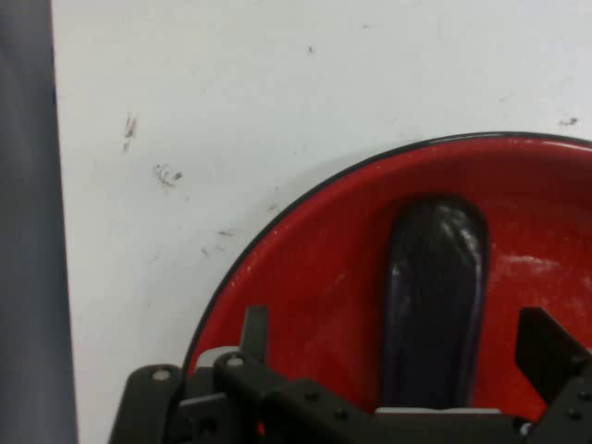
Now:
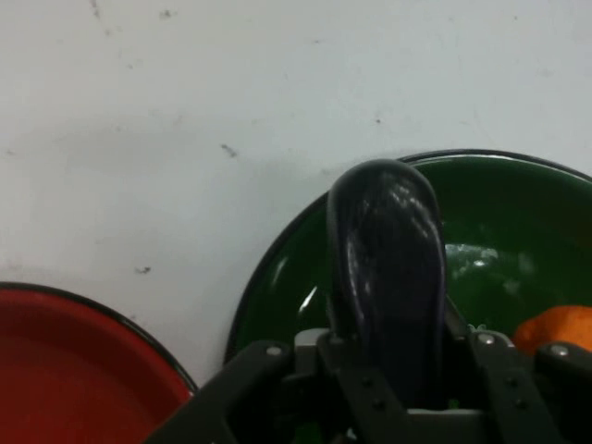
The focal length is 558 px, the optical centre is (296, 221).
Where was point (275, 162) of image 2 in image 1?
out of view
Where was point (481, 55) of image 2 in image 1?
out of view
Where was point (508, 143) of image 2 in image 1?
out of view
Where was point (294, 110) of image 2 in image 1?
out of view
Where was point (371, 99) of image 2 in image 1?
out of view
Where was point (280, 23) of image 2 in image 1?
out of view
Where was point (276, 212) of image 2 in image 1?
out of view
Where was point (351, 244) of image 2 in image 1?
moved
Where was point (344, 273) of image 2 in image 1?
moved
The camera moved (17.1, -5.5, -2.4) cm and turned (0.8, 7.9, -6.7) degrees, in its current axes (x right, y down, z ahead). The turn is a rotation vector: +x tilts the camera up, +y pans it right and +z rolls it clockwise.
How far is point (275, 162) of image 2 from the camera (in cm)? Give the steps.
Same point in image 1: out of view, so can't triangulate
Depth by eye ≈ 31.0 cm
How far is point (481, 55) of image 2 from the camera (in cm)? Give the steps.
Same point in image 1: out of view, so can't triangulate
Depth by eye ≈ 32.5 cm
